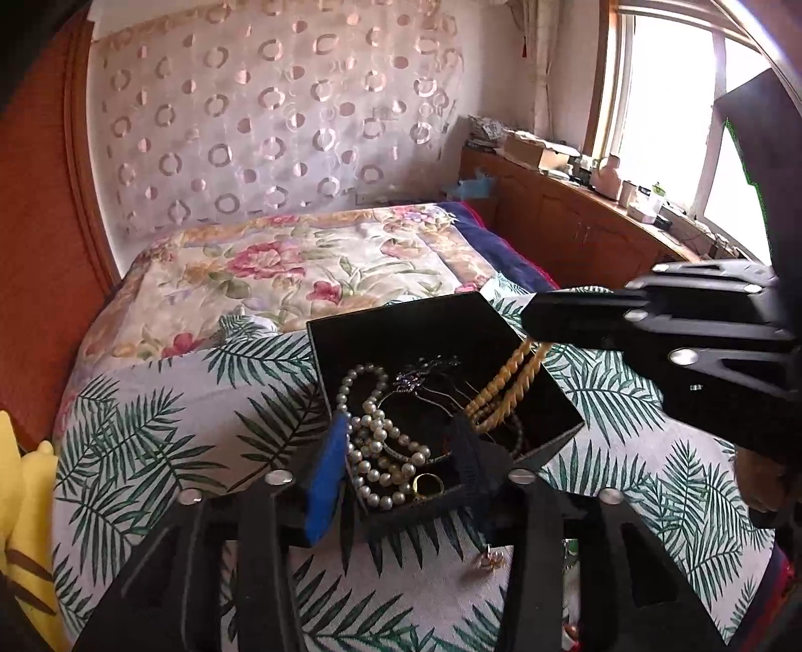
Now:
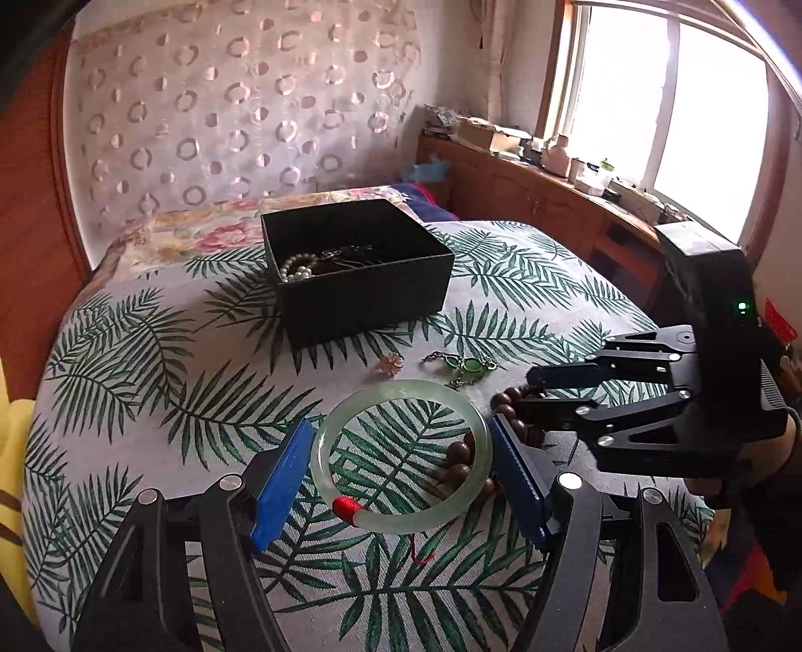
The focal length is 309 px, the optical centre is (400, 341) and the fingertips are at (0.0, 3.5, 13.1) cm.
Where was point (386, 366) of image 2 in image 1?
[486, 561]
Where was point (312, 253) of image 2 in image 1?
[378, 364]
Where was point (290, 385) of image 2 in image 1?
[372, 590]
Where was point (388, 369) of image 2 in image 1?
[488, 564]
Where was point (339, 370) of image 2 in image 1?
[430, 568]
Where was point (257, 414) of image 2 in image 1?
[335, 624]
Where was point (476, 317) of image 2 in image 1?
[580, 467]
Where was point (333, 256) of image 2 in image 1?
[413, 389]
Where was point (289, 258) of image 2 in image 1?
[348, 373]
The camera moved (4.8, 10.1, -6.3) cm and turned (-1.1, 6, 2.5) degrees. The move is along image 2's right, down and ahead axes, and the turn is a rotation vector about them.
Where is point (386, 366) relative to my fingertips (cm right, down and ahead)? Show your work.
In image 1: (486, 561)
Lens distortion: too large to triangulate
Estimated depth ≈ 20.1 cm
Right of the camera = (x - centre x) * depth / focal length = (386 - 400) * 20.1 / 309 = -0.9 cm
Down from the camera = (y - centre y) * depth / focal length = (366 - 341) * 20.1 / 309 = 1.6 cm
Offset = (right, down, depth) - fingertips = (-0.9, 1.6, 20.1) - (0.0, 3.5, 13.1) = (-0.9, -1.9, 7.0) cm
Would closing now pinch that exact spot? no
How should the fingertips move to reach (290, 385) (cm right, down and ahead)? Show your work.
In image 1: (372, 590)
Lens distortion: too large to triangulate
Estimated depth ≈ 18.6 cm
Right of the camera ≈ -7.0 cm
Down from the camera ≈ 2.8 cm
Offset = (right, down, depth) - fingertips = (-7.0, 2.8, 18.6) - (0.0, 3.5, 13.1) = (-7.0, -0.7, 5.5) cm
Would closing now pinch that exact spot? no
